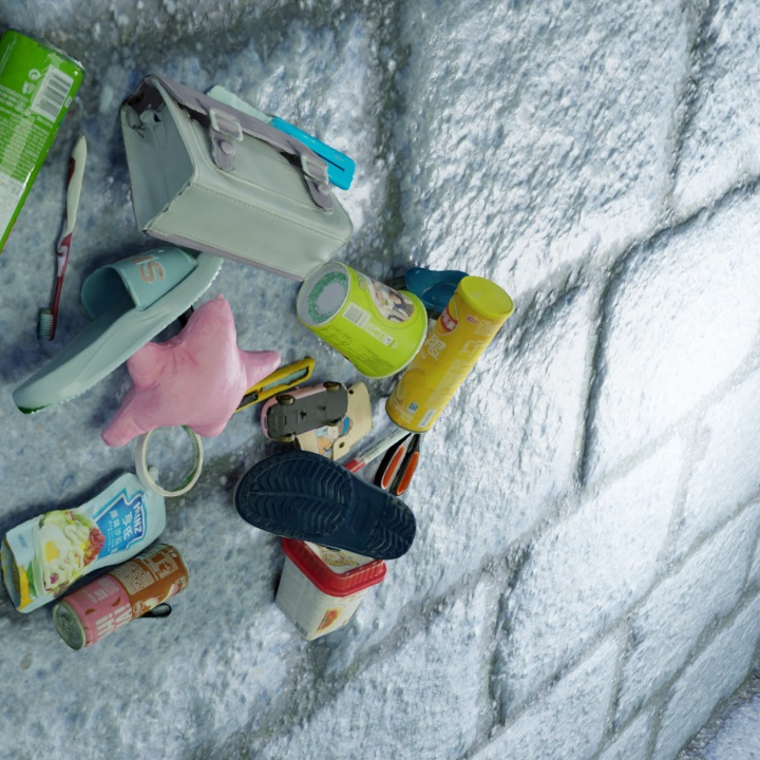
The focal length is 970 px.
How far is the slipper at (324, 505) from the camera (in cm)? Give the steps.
Edge pixels: (237, 483), (416, 525)
Real size parallel to the image plane ~ 22.6 cm
Apparent size = sqrt((416 - 237)**2 + (525 - 483)**2) = 184 px
Depth = focal length * real size / apparent size = 970 * 22.6 / 184 = 119.1 cm
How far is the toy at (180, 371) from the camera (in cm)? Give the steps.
Edge pixels: (103, 442), (233, 314)
Real size parallel to the image plane ~ 18.1 cm
Apparent size = sqrt((233 - 103)**2 + (442 - 314)**2) = 182 px
Depth = focal length * real size / apparent size = 970 * 18.1 / 182 = 96.5 cm
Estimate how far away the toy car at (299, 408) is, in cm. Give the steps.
Edge pixels: (261, 422), (348, 399)
Real size parallel to the image plane ~ 10.6 cm
Apparent size = sqrt((348 - 261)**2 + (422 - 399)**2) = 90 px
Depth = focal length * real size / apparent size = 970 * 10.6 / 90 = 114.2 cm
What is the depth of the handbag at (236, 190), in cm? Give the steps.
Edge pixels: (122, 140), (353, 229)
Real size parallel to the image plane ~ 22.4 cm
Apparent size = sqrt((353 - 122)**2 + (229 - 140)**2) = 248 px
Depth = focal length * real size / apparent size = 970 * 22.4 / 248 = 87.6 cm
